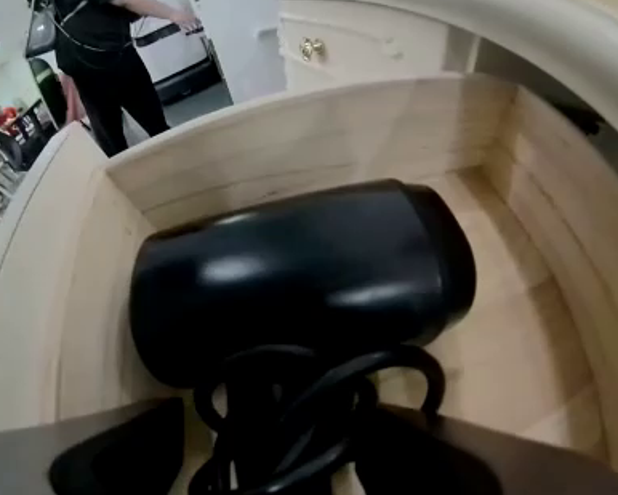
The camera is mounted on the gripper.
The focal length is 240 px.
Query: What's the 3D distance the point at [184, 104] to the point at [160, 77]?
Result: 0.26 m.
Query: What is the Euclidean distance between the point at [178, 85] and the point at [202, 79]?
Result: 0.18 m.
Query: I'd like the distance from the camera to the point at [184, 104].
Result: 1.49 m.
